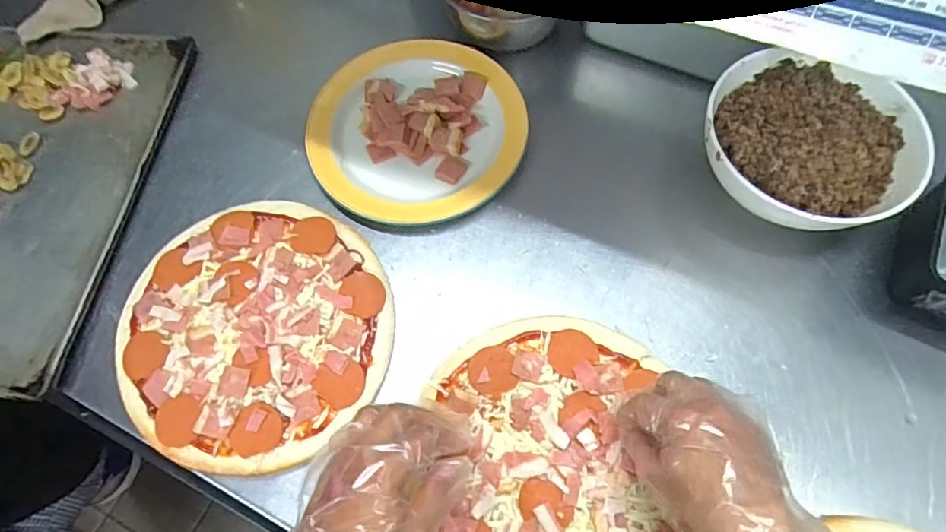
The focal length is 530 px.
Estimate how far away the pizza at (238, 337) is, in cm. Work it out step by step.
Edge pixels: (114, 337), (394, 337)
Actual size ~ 26.9 cm
Size in the image = 394 - 114 = 280 px
Depth = focal length * actual size / size in the image = 530 * 26.9 / 280 = 50.9 cm
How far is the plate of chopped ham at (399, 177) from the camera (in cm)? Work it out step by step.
Edge pixels: (303, 135), (529, 135)
Actual size ~ 25.0 cm
Size in the image = 529 - 303 = 226 px
Depth = focal length * actual size / size in the image = 530 * 25.0 / 226 = 58.6 cm
